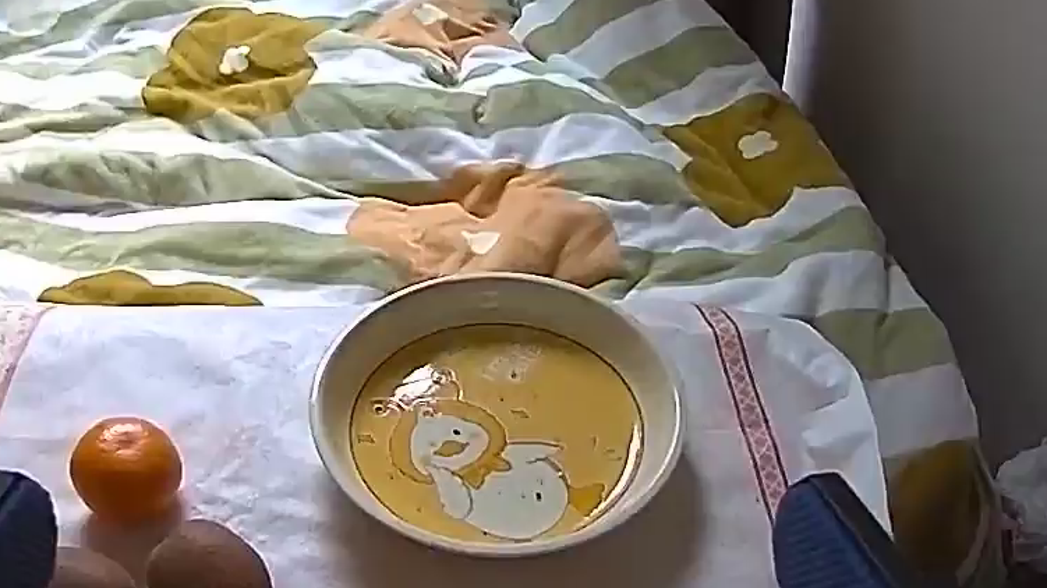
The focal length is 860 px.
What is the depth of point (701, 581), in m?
0.379
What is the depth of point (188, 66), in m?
1.143
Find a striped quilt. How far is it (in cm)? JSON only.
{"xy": [71, 138], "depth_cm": 104.1}
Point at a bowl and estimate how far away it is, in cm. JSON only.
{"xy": [451, 301], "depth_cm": 51.5}
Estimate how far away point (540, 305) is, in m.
0.511
